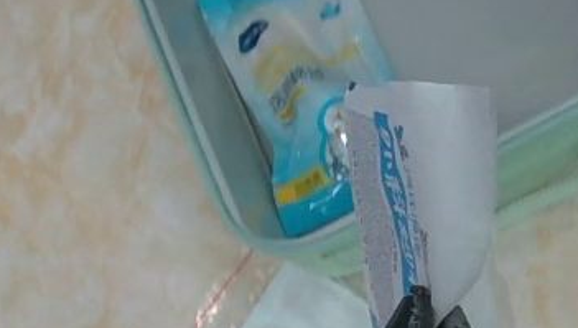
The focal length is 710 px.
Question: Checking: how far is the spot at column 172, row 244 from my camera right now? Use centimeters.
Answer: Somewhere near 45.0 cm.

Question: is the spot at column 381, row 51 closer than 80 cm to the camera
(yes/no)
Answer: Yes.

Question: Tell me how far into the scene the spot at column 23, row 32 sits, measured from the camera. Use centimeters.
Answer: The spot at column 23, row 32 sits about 54.2 cm away.

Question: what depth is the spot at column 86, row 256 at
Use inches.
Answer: The spot at column 86, row 256 sits about 18.6 in away.

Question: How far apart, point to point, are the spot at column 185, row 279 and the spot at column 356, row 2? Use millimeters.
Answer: Somewhere around 192 mm.

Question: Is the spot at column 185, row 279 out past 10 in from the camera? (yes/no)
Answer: Yes.

